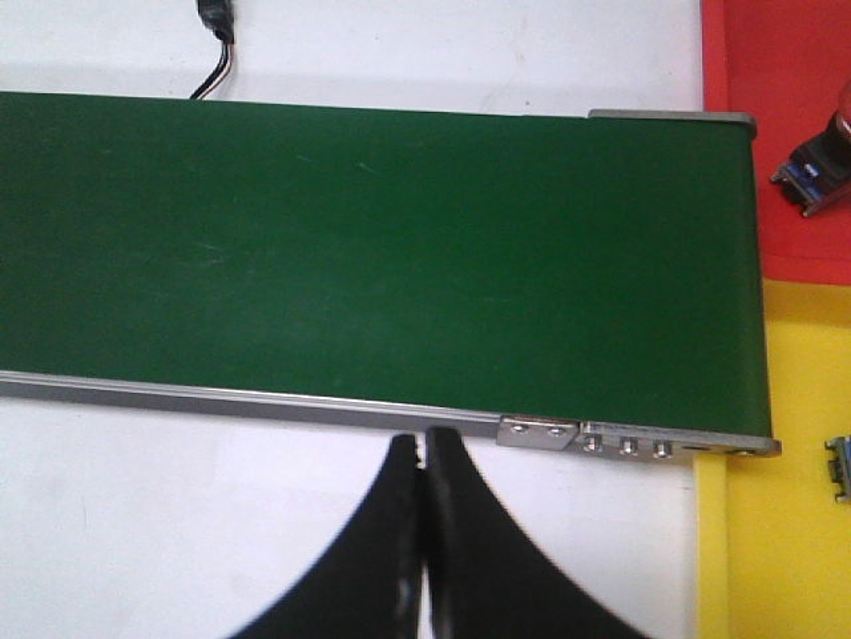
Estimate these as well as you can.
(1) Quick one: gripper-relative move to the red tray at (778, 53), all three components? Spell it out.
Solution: two hundred seventeen millimetres to the right, then seventy-two millimetres up, then three hundred forty-four millimetres forward
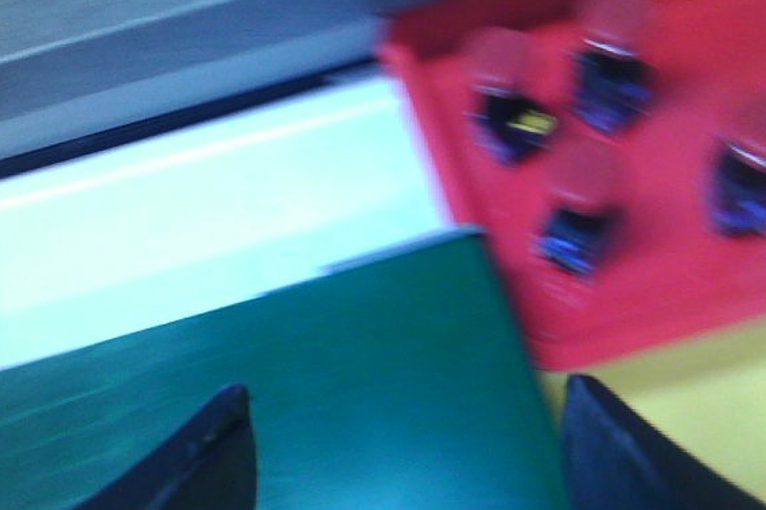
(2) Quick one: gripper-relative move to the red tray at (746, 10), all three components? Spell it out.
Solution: two hundred fourteen millimetres to the right, then sixty-four millimetres up, then three hundred fifty-seven millimetres forward
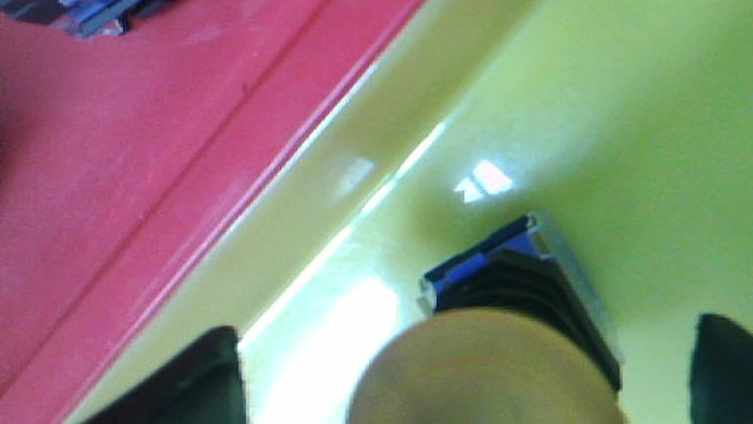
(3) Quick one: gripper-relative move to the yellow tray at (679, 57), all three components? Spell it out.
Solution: forty-four millimetres to the right, then forty millimetres up, then sixty millimetres forward
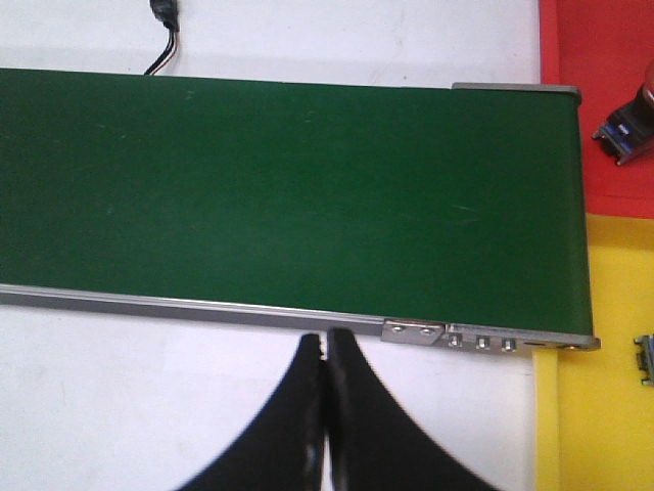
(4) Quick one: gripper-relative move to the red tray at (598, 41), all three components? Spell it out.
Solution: two hundred seventeen millimetres to the right, then seventy-two millimetres up, then three hundred forty-three millimetres forward
